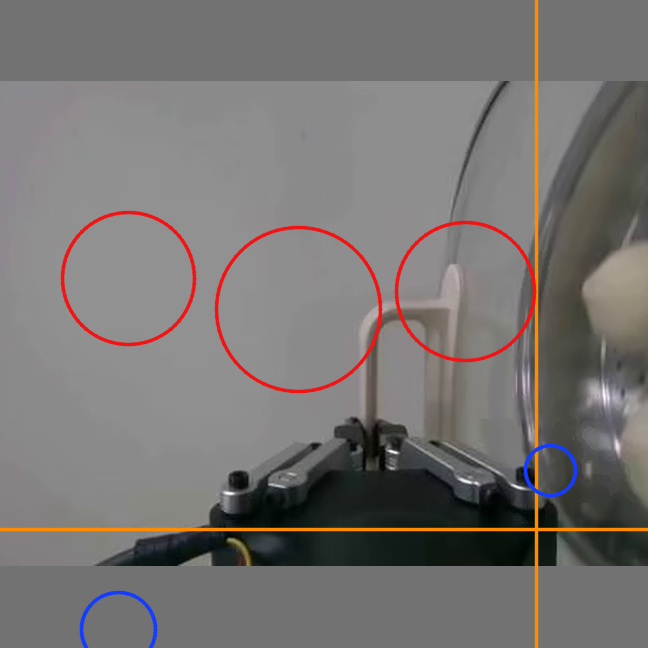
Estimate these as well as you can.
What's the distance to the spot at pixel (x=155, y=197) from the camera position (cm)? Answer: About 55.2 centimetres
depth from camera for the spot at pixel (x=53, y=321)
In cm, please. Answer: About 58.1 centimetres
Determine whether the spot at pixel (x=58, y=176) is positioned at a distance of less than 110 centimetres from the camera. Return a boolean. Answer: True
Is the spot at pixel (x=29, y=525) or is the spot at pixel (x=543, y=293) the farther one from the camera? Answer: The spot at pixel (x=29, y=525)
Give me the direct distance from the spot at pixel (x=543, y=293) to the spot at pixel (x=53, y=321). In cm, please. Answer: About 58.3 centimetres
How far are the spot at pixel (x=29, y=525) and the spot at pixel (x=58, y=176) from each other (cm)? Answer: About 47.4 centimetres
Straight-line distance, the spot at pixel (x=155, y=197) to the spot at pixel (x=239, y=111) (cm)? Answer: About 14.9 centimetres
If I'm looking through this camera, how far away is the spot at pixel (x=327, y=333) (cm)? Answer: About 55.2 centimetres
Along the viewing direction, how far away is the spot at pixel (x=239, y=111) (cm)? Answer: About 53.2 centimetres
